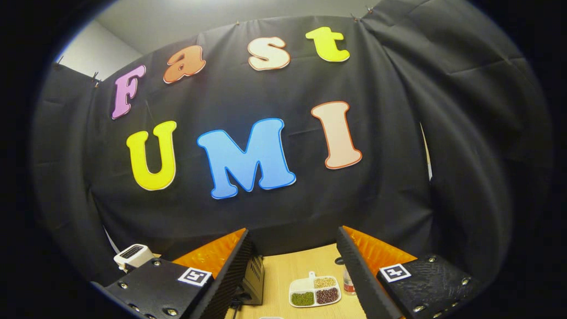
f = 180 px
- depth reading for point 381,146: 67.1 centimeters.
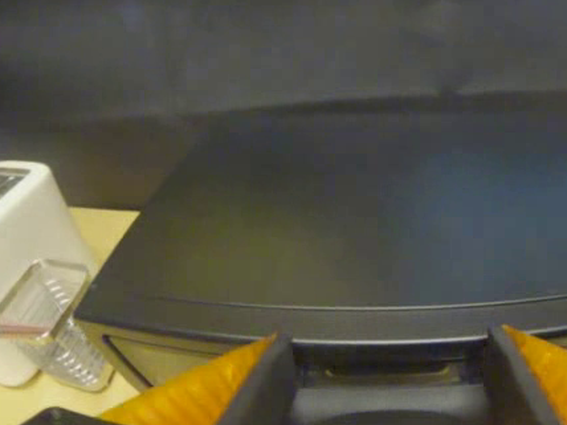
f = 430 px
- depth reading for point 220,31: 43.1 centimeters.
